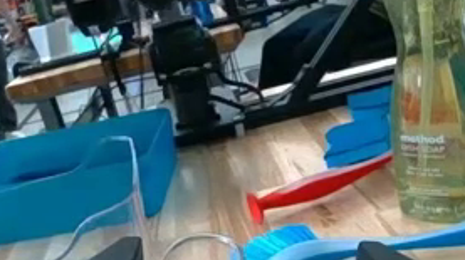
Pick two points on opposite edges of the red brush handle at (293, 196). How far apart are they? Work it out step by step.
Physical size ~ 12.6 cm
Opposite edges: (249, 210), (369, 174)
Size in the image = sqrt((369 - 249)**2 + (210 - 174)**2) = 125 px
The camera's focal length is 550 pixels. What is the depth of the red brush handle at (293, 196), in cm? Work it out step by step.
Depth = focal length * physical size / size in the image = 550 * 12.6 / 125 = 55.4 cm
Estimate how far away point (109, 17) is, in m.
0.542
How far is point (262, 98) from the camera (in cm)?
82.0
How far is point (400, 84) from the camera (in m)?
0.419
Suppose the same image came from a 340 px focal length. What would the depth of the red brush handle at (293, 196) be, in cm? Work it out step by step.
Depth = focal length * physical size / size in the image = 340 * 12.6 / 125 = 34.3 cm
